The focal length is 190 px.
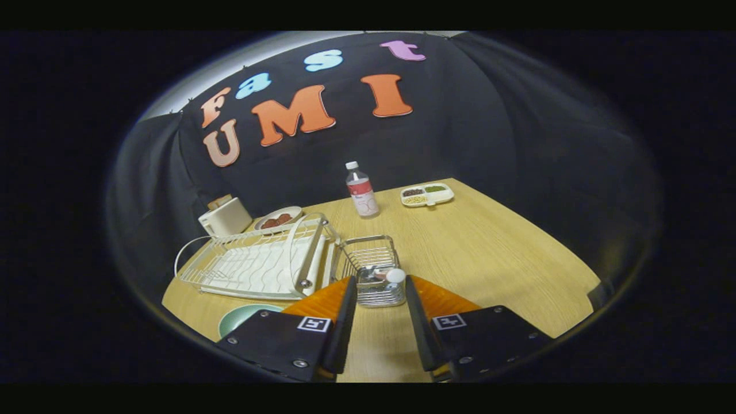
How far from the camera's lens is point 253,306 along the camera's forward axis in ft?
0.78

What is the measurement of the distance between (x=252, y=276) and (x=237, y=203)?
0.46 m

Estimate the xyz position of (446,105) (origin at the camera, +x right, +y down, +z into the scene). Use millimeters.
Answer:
(290, -497, 589)

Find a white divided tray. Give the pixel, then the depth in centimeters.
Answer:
[427, 194], 55.8 centimeters

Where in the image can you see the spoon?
(394, 276)

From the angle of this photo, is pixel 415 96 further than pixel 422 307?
Yes

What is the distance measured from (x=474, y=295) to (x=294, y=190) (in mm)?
741

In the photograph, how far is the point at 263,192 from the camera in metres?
0.73

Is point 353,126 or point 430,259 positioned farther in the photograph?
point 353,126

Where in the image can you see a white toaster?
(225,217)

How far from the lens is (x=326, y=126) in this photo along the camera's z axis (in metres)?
0.64

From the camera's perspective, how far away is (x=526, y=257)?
254 millimetres

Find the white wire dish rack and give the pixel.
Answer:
(259, 262)

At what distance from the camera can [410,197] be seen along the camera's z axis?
564mm

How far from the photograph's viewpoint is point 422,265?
0.33 m

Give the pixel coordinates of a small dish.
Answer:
(278, 219)

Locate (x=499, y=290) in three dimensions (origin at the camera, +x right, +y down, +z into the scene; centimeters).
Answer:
(19.3, 13.2, 21.8)

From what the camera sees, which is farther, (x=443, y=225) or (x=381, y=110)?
(x=381, y=110)

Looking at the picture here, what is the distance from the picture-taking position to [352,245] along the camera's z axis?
0.43m

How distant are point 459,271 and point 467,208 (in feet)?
0.78

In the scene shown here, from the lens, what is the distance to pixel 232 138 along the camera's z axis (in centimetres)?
61.8

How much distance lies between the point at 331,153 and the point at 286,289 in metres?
0.57

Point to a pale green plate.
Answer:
(242,319)
